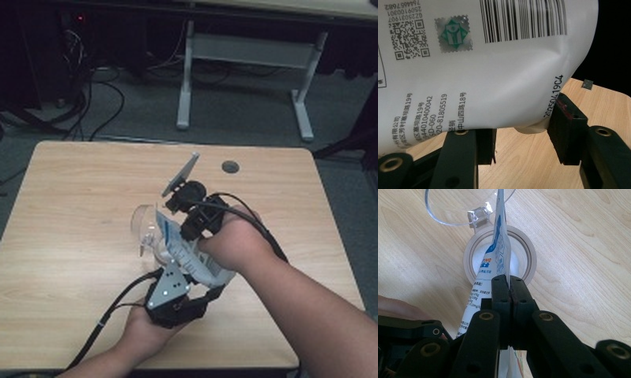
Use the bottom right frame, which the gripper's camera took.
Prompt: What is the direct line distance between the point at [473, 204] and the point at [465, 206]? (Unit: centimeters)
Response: 1.4 cm

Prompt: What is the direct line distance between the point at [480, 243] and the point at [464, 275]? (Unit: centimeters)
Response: 9.8 cm

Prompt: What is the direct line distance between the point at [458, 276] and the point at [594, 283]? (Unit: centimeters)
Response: 22.2 cm

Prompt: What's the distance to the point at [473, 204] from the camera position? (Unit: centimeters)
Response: 27.3 cm

